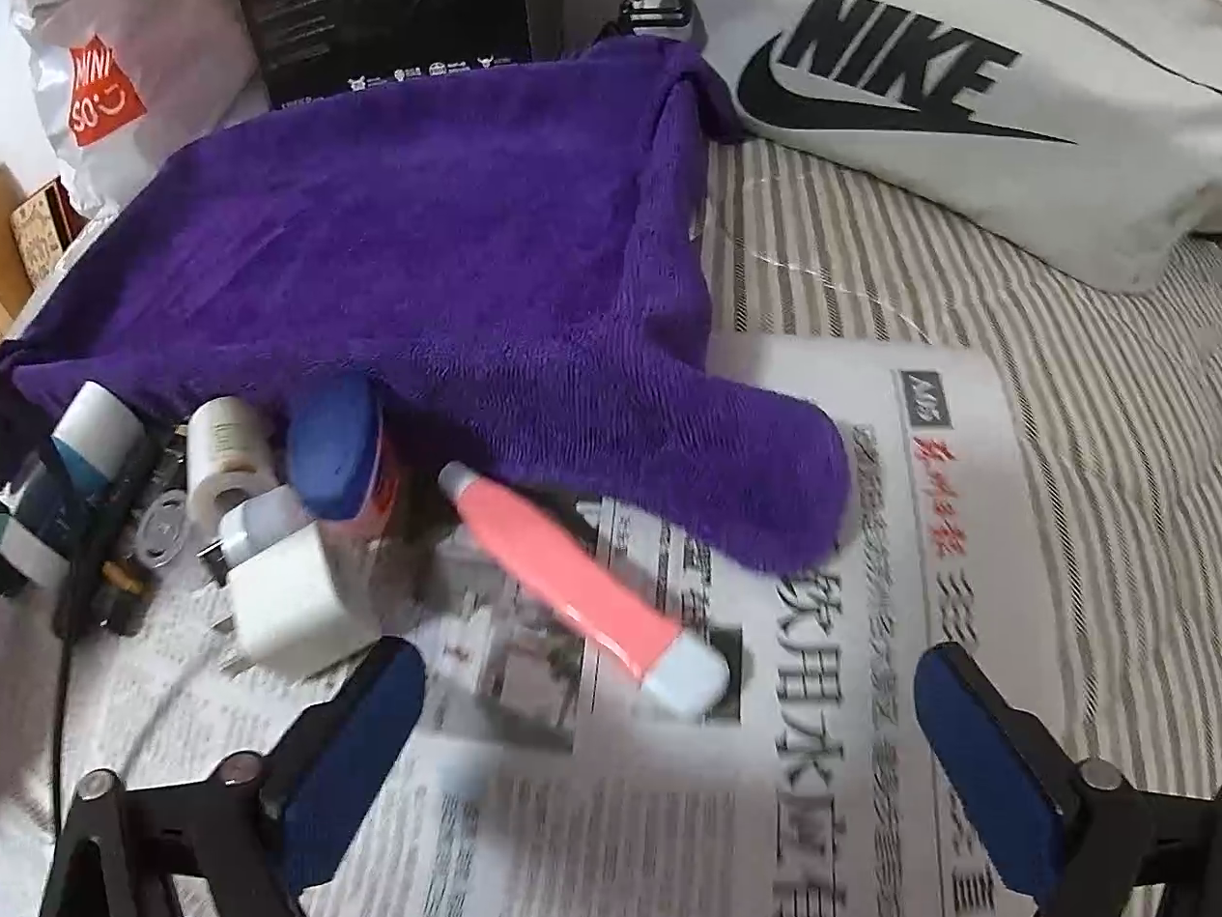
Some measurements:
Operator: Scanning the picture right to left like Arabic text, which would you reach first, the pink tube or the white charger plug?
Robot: the pink tube
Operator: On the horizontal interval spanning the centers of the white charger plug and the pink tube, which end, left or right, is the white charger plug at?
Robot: left
